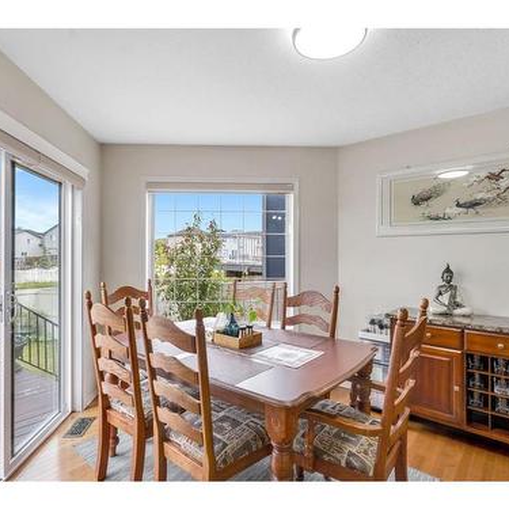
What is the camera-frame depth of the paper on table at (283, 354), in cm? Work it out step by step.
Edge pixels: (251, 359), (323, 352)
Real size across the line of sight ≈ 38.9 cm
Size in pixels = sqrt((323 - 251)^2 + (359 - 352)^2) = 72 px
Focal length ≈ 340 px
Depth = focal length * real size / size in pixels = 340 * 38.9 / 72 = 183.7 cm
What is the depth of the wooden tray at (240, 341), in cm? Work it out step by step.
Edge pixels: (213, 341), (261, 339)
Real size across the line of sight ≈ 28.8 cm
Size in pixels = sqrt((261 - 213)^2 + (341 - 339)^2) = 48 px
Depth = focal length * real size / size in pixels = 340 * 28.8 / 48 = 204.0 cm
